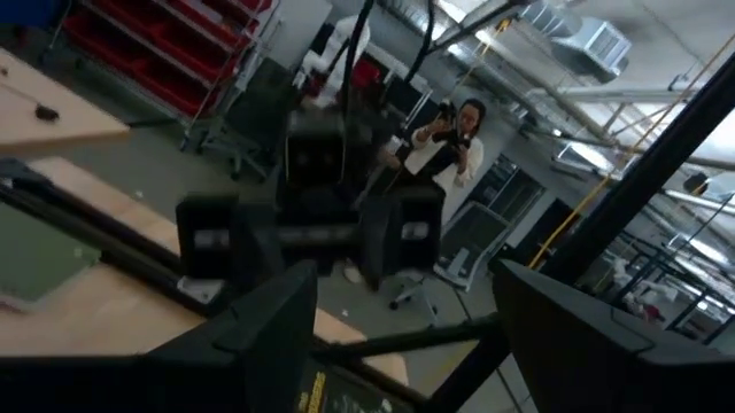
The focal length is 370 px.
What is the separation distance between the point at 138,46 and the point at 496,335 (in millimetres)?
3479

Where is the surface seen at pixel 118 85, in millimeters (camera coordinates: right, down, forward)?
(-2216, -1101, 3245)

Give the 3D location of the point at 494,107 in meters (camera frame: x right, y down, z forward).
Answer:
(1.532, -1.272, 4.579)

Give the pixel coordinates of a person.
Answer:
(466,126)

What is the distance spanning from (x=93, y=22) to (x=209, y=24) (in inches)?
34.79

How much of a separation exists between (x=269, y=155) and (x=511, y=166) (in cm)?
295.8

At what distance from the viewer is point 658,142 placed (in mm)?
481

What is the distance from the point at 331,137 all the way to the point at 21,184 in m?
0.506

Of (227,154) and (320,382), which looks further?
(227,154)

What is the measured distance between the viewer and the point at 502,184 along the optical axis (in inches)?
180.52

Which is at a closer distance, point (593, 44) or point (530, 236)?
point (593, 44)

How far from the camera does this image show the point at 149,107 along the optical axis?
11.005ft

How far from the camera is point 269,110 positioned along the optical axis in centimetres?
316.9

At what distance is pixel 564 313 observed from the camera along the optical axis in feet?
0.241

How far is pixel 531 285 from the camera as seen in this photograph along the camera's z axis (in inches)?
3.40

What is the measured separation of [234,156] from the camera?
3376 millimetres

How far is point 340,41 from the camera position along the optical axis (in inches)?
93.90

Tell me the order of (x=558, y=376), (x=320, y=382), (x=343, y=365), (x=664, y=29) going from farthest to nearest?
(x=664, y=29) > (x=343, y=365) > (x=320, y=382) > (x=558, y=376)
